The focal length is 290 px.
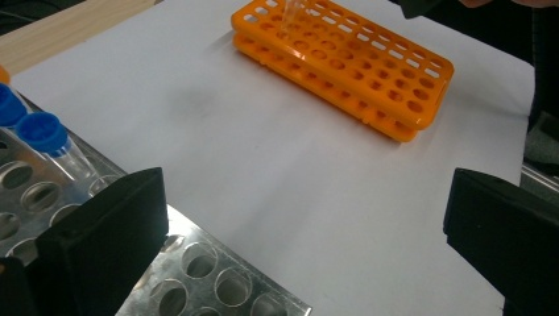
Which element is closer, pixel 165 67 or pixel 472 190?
pixel 472 190

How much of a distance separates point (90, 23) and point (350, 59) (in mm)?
346

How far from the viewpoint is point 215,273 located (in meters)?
0.152

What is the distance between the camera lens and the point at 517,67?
434 mm

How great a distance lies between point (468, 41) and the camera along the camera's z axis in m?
0.453

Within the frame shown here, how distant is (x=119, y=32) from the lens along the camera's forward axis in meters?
0.347

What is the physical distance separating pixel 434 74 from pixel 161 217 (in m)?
0.363

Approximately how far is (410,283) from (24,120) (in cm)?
27.8

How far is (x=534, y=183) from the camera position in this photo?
118.6 centimetres

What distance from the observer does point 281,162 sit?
28.1 centimetres

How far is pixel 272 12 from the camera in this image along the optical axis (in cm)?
33.3

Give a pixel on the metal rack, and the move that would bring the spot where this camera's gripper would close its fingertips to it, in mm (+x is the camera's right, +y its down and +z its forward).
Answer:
(198, 260), offset (-54, 49, 41)

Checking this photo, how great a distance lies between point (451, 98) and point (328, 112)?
179 millimetres

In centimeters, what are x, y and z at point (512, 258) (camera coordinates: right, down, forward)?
(5.5, 2.4, 6.7)

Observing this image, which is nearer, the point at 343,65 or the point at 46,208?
the point at 46,208

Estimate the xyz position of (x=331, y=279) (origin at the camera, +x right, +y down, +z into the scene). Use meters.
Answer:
(0.043, 0.099, 0.229)

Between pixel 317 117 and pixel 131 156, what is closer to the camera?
pixel 131 156

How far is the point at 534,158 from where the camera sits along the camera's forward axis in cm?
125.1
